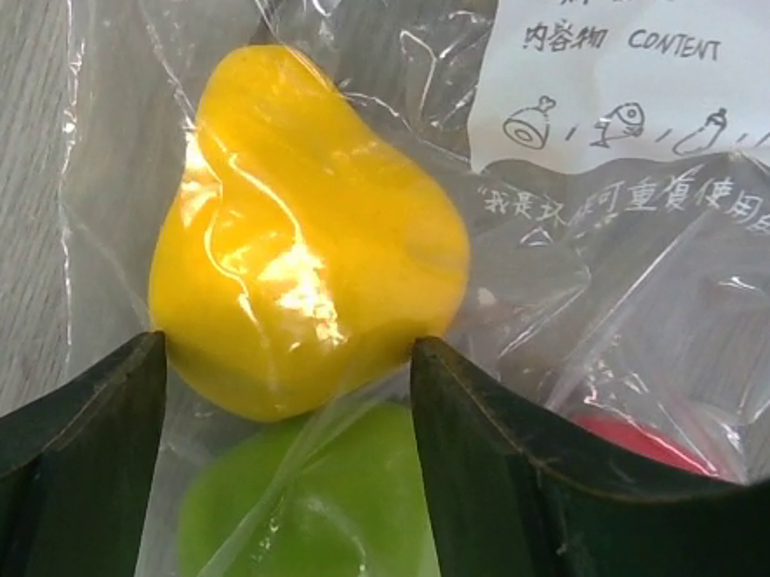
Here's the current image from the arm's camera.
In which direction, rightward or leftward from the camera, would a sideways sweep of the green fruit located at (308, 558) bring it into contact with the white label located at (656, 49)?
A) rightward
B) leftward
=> A) rightward
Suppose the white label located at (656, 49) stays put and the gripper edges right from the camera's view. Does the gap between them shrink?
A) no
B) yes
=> B) yes
